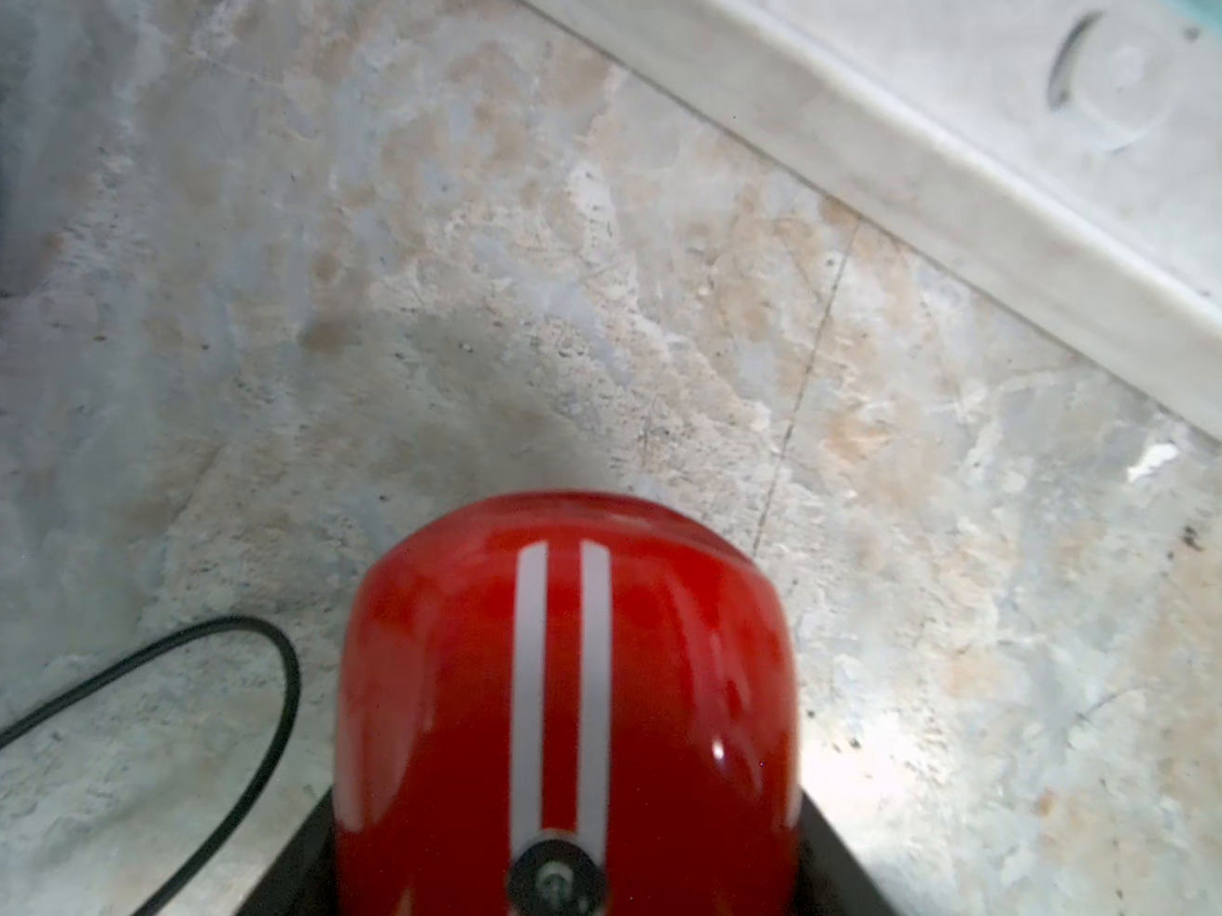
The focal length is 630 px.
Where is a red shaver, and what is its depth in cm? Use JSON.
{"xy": [564, 698], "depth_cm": 6.5}
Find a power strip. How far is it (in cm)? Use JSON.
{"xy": [1034, 193], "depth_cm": 9.1}
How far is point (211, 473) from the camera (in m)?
0.112
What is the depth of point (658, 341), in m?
0.116
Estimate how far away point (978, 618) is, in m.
0.120
